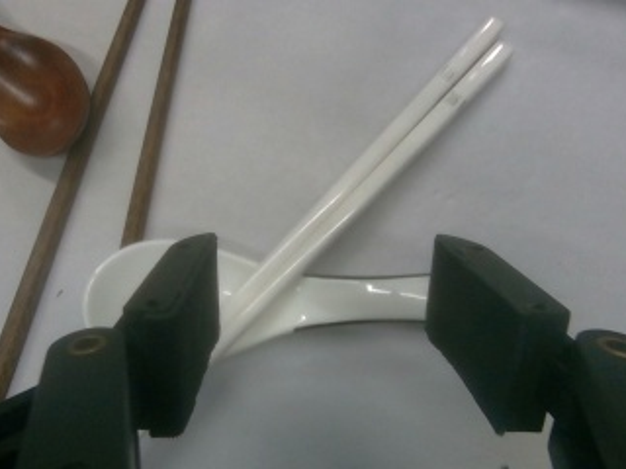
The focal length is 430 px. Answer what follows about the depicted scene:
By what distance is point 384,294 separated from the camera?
0.135 metres

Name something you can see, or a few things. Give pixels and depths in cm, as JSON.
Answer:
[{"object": "white spoon", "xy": [118, 288], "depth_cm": 12.7}, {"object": "brown chopsticks", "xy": [71, 172], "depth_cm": 16.3}]

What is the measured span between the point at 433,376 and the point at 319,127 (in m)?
0.097

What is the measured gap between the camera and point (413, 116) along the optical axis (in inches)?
6.35

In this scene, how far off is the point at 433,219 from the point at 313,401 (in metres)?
0.075

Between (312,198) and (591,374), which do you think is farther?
(312,198)

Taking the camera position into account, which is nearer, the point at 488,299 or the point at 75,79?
the point at 488,299

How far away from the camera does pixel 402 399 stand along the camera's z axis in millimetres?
140

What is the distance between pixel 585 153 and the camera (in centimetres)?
15.5

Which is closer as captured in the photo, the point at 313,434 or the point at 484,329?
the point at 484,329

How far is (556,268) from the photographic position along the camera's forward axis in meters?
0.147

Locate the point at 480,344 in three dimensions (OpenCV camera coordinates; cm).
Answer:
(3.1, 2.1, 8.2)

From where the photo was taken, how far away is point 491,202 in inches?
6.03

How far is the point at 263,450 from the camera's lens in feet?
0.456

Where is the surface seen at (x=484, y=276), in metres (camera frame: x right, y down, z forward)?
(0.032, 0.008, 0.082)

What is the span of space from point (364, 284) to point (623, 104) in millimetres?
115

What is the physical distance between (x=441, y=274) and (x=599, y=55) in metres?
0.126

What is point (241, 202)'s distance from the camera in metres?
0.158
